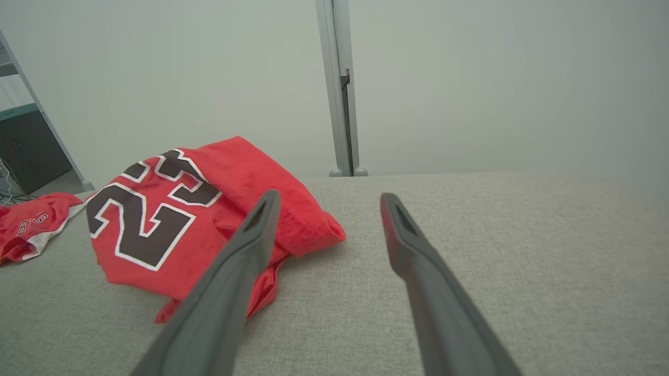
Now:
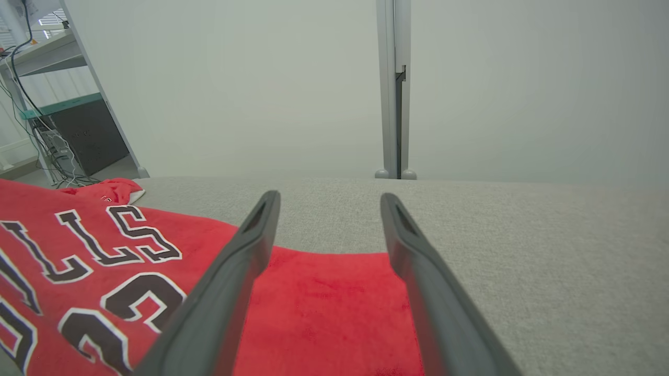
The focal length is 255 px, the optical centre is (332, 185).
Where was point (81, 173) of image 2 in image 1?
[18, 191]
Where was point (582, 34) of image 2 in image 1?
[500, 38]
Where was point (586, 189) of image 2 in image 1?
[502, 174]
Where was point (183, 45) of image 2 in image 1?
[124, 51]
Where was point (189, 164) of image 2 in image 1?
hidden
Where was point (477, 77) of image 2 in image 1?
[413, 79]
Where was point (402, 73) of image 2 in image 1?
[346, 76]
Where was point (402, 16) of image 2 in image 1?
[342, 23]
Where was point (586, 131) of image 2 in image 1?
[510, 124]
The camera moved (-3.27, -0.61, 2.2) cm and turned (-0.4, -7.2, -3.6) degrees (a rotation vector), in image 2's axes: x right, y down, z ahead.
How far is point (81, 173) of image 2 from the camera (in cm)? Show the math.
Same point in image 1: (18, 191)
Lens distortion: too large to triangulate
Estimated depth: about 165.0 cm
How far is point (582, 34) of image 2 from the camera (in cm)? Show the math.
Same point in image 1: (500, 38)
Lens distortion: too large to triangulate
Estimated depth: about 43.5 cm
